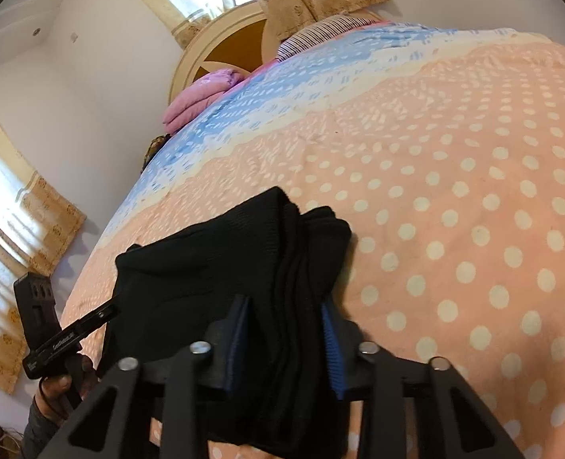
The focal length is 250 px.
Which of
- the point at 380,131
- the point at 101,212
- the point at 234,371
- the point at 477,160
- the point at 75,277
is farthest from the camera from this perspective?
the point at 101,212

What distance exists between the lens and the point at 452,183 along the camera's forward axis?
0.108 m

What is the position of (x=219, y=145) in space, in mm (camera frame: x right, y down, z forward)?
(-138, -186, 507)

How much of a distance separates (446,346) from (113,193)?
7.720ft

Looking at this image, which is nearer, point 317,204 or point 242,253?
point 242,253

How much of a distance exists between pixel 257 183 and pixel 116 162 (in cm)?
230.5

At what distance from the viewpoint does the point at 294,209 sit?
13.9cm

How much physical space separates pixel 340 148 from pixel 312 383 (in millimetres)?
184

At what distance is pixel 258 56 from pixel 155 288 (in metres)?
1.857

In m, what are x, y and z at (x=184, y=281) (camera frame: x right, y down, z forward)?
(-0.068, 0.035, 0.157)

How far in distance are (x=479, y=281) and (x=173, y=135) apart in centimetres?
183.4

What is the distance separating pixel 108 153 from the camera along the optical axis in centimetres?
179.7

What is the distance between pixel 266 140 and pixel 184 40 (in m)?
1.829

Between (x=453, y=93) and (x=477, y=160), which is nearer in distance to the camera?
(x=477, y=160)

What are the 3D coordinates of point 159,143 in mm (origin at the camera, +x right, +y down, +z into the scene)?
(-1036, -735, 1788)

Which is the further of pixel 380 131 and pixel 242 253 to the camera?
pixel 380 131

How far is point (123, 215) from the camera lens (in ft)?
2.500

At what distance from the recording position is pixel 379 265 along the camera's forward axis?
11.7 cm

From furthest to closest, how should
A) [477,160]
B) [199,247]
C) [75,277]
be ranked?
[75,277] → [199,247] → [477,160]

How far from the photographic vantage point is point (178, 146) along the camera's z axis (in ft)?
3.387

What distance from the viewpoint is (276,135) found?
1.152 ft

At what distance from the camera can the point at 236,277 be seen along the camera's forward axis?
13.5 cm

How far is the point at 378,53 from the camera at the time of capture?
0.410 m
